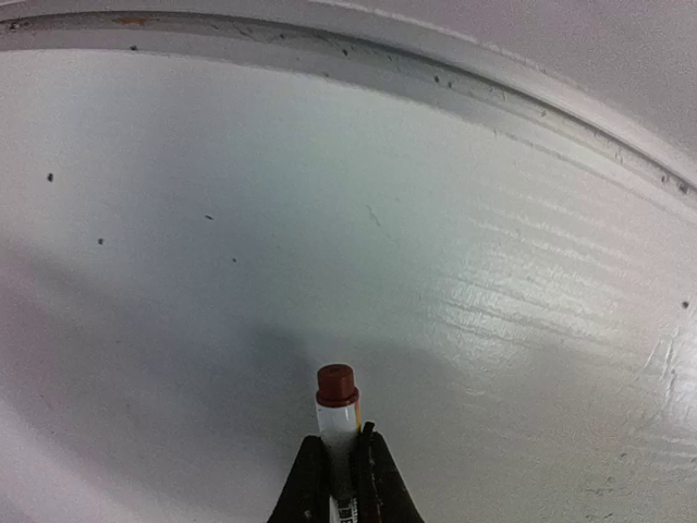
### Straight-line distance, the surface at 463,369 to the surface at 172,17?
Looks like 0.140 metres.

### Now find how far the surface at 330,350 is from the surface at 74,280.
My estimate is 0.092 metres.

### Find the depth of the surface at 172,17.
It's 0.095 metres away.

### Estimate the real-world distance between the surface at 591,98 and the surface at 245,434.
0.146 metres or so.

